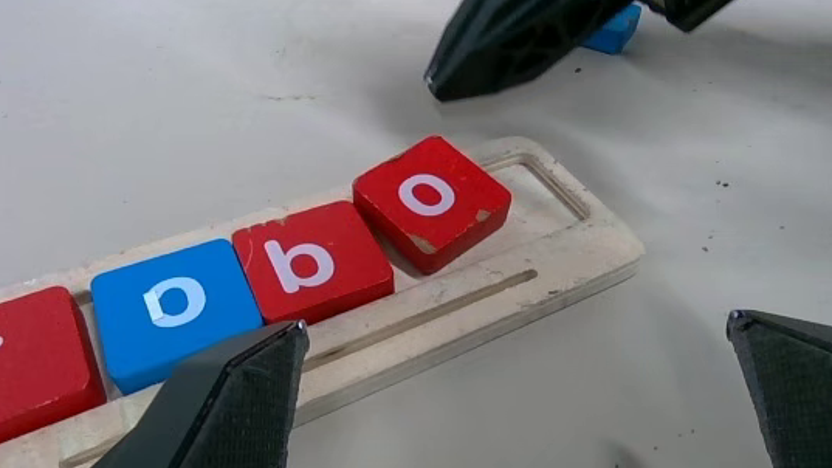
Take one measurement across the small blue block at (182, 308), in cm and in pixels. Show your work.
Real size ≈ 3.1 cm
Opposite edges: (101, 339), (247, 284)
Apparent size = √((247 - 101)² + (339 - 284)²) = 156 px
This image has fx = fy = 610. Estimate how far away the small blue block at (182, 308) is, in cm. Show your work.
Depth = focal length × real size / apparent size = 610 × 3.1 / 156 = 12.1 cm
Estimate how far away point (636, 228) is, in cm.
17.0
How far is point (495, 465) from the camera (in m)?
0.12
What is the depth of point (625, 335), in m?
0.14
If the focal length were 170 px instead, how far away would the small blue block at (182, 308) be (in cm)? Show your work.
Depth = focal length × real size / apparent size = 170 × 3.1 / 156 = 3.4 cm
